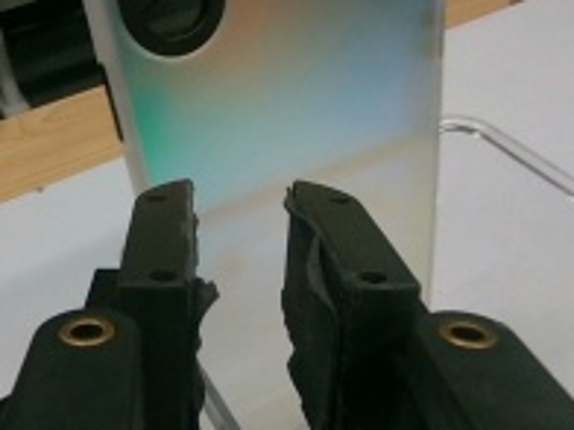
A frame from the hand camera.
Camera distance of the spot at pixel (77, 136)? Approx. 32.8 cm.
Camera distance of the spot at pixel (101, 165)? Approx. 30.7 cm.
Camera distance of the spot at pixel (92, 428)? Approx. 5.9 cm.
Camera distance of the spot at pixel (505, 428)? Approx. 6.5 cm.
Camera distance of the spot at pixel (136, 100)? Approx. 11.6 cm.
